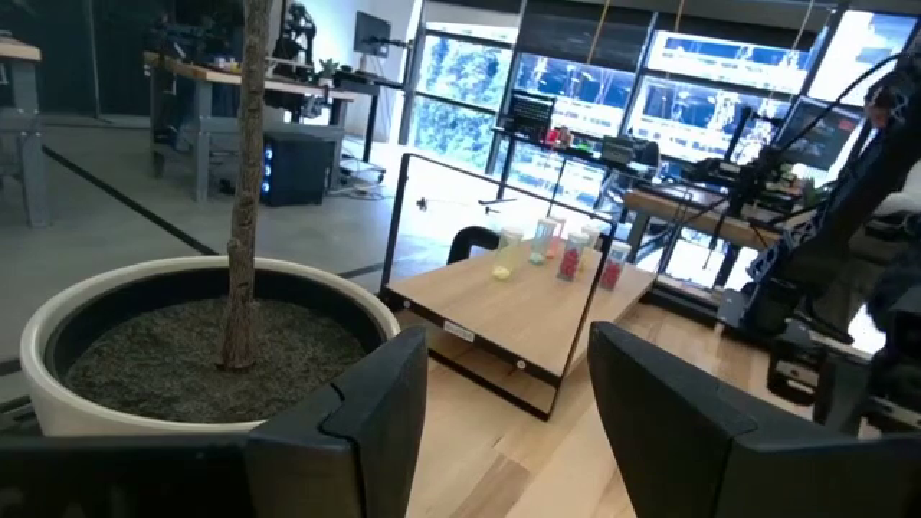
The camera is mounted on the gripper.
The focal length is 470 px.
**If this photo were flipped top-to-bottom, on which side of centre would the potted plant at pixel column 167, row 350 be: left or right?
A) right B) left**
B) left

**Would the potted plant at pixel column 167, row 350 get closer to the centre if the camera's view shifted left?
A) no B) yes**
B) yes

